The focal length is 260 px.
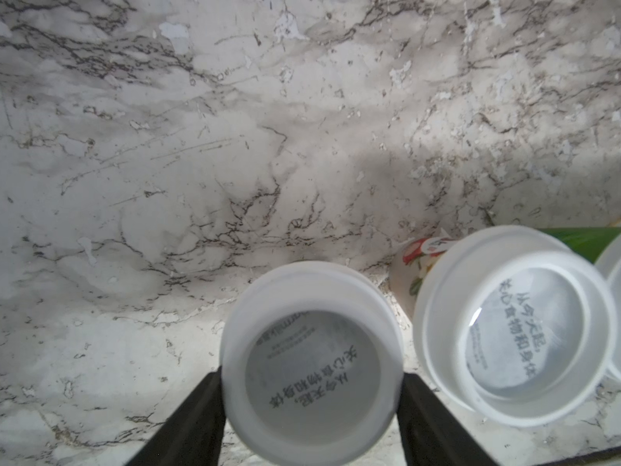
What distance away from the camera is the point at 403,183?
159mm

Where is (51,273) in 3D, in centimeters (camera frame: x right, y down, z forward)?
(-14.9, 2.2, 14.9)

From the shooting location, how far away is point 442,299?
0.087 metres

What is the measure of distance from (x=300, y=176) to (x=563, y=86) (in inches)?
6.55

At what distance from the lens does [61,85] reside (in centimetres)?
13.7

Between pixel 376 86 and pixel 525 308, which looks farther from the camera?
pixel 376 86

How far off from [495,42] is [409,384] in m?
0.180

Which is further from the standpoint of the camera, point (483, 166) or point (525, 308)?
point (483, 166)

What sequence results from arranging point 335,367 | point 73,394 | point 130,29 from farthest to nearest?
point 73,394, point 130,29, point 335,367

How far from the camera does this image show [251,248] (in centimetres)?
15.7

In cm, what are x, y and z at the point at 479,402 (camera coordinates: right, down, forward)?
(6.1, 5.7, 9.3)

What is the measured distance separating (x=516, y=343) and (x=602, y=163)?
0.154 meters

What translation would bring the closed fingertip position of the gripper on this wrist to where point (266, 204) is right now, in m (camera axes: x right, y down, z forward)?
(-0.026, -0.068, 0.060)

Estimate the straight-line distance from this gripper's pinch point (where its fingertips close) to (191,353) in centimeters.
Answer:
10.2

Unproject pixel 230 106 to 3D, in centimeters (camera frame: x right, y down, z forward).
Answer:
(-4.4, -6.6, 14.6)

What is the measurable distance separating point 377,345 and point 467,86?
0.152 m

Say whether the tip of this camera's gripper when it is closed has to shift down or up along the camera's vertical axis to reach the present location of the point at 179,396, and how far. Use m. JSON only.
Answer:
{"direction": "down", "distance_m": 0.046}

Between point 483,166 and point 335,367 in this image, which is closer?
point 335,367

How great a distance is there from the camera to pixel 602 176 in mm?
169

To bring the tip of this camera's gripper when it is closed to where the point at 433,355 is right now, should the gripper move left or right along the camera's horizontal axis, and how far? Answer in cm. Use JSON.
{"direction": "right", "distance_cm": 4.4}

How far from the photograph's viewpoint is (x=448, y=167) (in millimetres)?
160

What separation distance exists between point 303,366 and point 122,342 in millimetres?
134

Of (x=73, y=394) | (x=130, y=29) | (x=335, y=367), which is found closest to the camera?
(x=335, y=367)

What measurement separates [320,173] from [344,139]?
0.023 metres

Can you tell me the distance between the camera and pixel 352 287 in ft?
0.286

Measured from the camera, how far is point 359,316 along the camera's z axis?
0.083 m

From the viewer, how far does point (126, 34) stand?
0.449 feet
